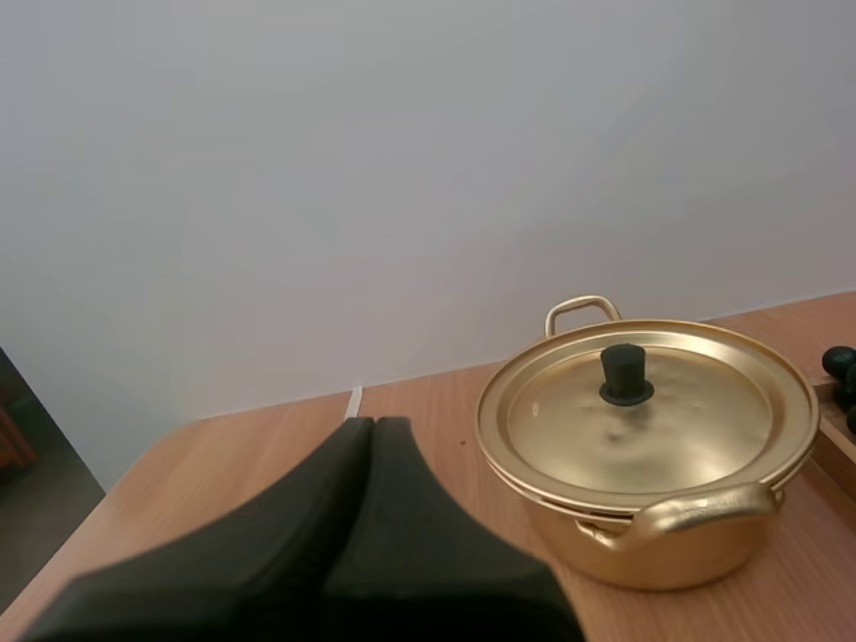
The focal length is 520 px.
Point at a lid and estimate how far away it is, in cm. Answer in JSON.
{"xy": [617, 417], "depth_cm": 26.7}
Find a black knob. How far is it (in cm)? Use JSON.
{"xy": [625, 388], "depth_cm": 27.4}
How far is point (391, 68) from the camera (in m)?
0.405
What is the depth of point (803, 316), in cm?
45.4
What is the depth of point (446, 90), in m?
0.411
